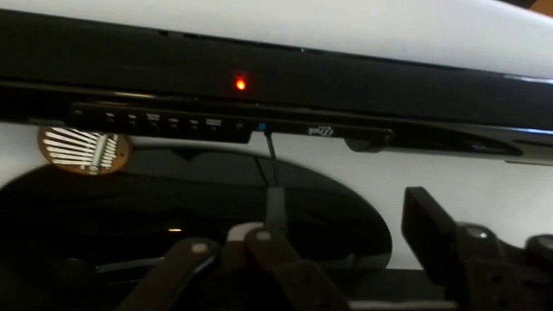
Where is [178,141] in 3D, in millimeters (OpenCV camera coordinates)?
(-88, -12, 367)

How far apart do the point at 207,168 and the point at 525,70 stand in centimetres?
31.7

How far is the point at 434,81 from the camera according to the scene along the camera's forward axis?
13.12 inches

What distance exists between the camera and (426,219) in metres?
0.143

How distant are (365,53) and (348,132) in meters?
0.101

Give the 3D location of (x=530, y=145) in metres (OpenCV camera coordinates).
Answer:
(0.211, -0.008, 0.348)

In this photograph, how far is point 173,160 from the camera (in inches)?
14.70

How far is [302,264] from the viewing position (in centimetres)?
10.3

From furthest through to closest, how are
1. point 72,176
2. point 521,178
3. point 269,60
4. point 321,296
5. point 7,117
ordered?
point 521,178
point 72,176
point 269,60
point 7,117
point 321,296

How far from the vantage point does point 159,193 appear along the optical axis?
15.16 inches

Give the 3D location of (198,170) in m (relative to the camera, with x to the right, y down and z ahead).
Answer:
(-0.073, 0.014, 0.383)

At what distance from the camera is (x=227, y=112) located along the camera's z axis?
0.273 meters

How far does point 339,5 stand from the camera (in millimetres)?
341

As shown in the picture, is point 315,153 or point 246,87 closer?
point 246,87

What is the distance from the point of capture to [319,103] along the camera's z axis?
11.47 inches

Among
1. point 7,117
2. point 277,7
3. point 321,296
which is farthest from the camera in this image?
point 277,7

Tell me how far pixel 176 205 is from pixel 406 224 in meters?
0.272

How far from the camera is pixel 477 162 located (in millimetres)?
432

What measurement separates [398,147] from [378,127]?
0.029 m

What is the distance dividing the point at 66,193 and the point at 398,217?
1.076 ft

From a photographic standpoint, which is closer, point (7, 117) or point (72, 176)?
point (7, 117)

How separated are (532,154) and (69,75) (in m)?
0.363

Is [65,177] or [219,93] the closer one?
[219,93]
